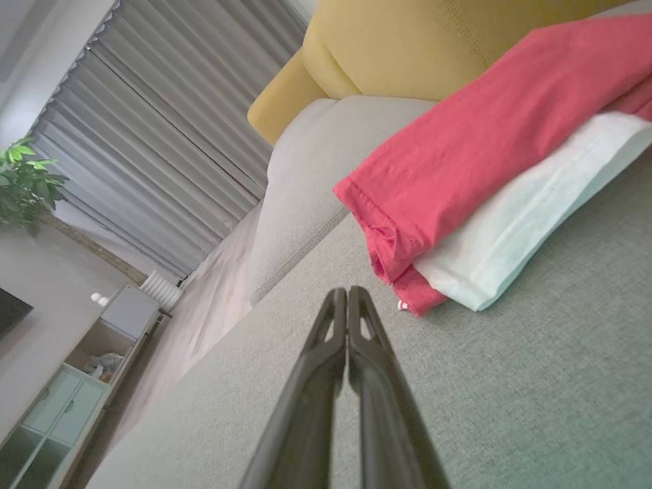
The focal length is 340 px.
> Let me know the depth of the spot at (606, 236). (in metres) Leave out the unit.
0.155
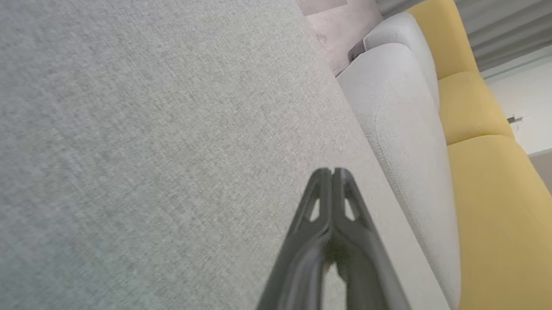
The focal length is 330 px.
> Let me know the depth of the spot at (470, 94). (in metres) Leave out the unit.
1.964
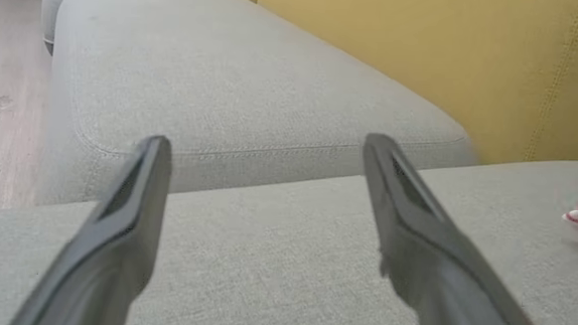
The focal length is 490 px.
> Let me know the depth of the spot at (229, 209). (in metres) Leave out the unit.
0.362
